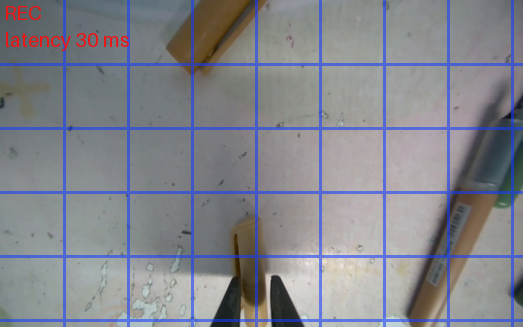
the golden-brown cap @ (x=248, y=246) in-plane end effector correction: left by 3 millimetres; up by 18 millimetres
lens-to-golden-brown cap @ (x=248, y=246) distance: 91 millimetres
